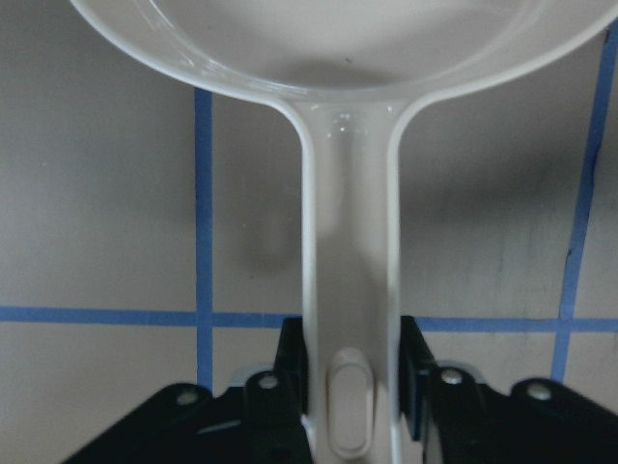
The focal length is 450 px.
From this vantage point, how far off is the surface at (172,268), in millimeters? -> 278 mm
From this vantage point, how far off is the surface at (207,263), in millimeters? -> 278 mm
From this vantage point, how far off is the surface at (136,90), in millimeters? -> 256 mm
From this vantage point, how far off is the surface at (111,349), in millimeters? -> 285 mm
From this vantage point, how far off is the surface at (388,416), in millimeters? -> 144 mm
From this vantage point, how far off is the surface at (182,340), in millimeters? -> 287 mm
